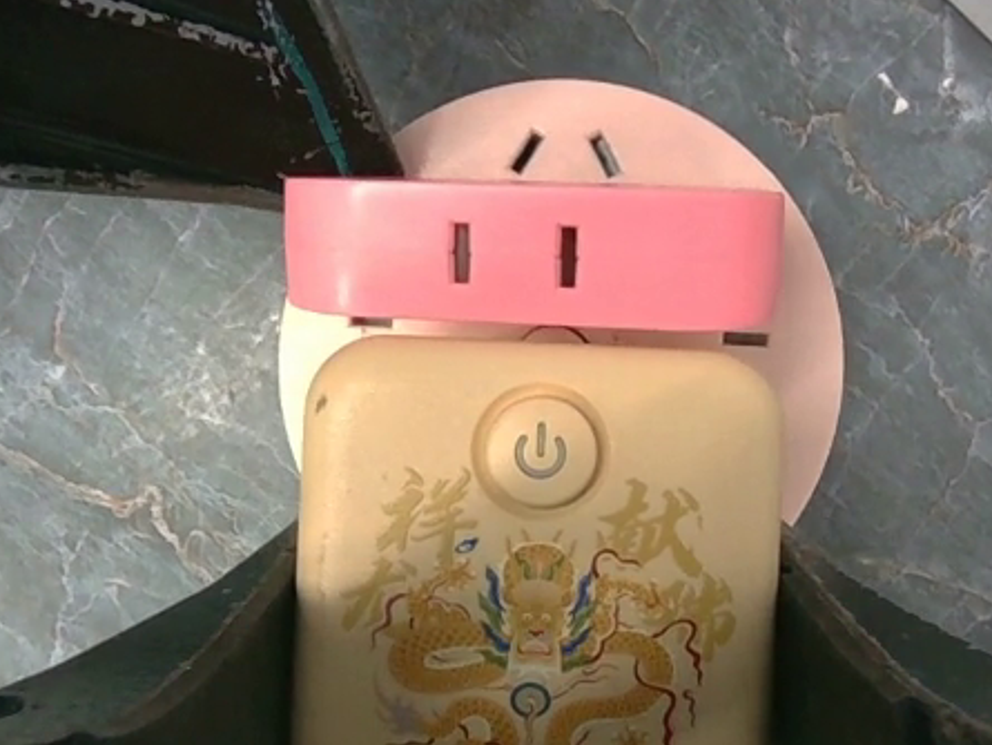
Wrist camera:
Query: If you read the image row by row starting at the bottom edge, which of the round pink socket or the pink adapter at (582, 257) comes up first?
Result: The pink adapter.
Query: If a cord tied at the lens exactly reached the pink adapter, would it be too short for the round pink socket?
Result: Yes.
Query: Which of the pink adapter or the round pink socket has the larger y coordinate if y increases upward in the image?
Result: The round pink socket.
